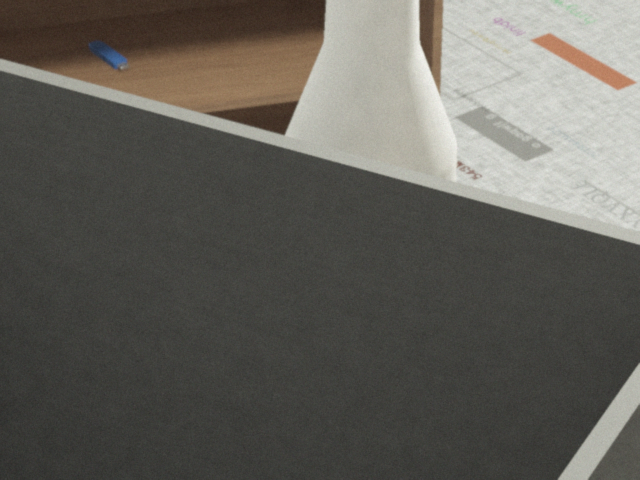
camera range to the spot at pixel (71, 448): 750 mm
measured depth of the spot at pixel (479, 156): 2339 mm
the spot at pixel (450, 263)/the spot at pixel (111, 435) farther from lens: the spot at pixel (111, 435)
